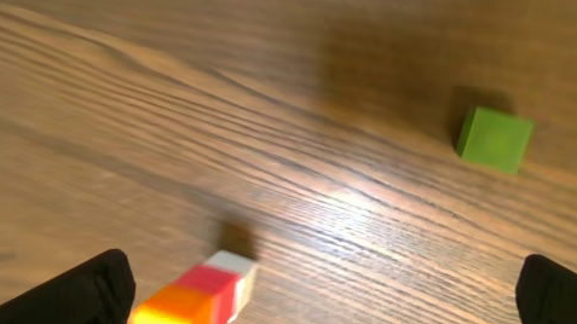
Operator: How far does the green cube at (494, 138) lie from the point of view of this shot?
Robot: 18.1 cm.
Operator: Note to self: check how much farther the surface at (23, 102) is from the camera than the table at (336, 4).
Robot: 6.3 cm.
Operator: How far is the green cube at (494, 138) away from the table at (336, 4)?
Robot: 11.3 cm.
